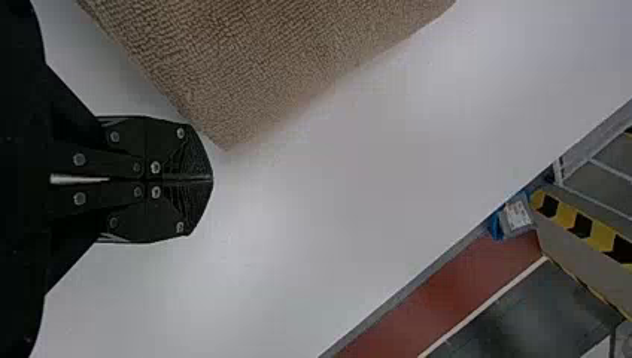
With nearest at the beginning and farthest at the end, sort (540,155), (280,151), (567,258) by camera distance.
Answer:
(280,151) → (540,155) → (567,258)

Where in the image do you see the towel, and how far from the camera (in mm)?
[283,60], 172 mm

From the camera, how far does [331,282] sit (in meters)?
0.339

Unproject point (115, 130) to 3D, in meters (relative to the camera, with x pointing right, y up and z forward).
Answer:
(-0.082, 0.019, 0.128)

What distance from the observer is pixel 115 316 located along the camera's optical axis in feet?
0.848

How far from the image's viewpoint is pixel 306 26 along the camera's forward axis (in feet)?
0.540

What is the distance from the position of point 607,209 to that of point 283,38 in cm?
213.0

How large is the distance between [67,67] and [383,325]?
7.269ft

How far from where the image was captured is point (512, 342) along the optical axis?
10.108 feet

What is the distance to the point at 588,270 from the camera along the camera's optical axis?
1.933m

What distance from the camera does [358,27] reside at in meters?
0.180

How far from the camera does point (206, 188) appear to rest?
0.187m

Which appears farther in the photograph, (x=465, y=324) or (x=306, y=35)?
(x=465, y=324)

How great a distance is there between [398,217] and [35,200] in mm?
284

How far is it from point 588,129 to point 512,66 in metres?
0.171

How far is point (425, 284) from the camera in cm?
200.4

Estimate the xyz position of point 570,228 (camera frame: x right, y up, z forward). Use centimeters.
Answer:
(137.4, -28.3, 176.7)

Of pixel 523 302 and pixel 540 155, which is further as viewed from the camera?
pixel 523 302
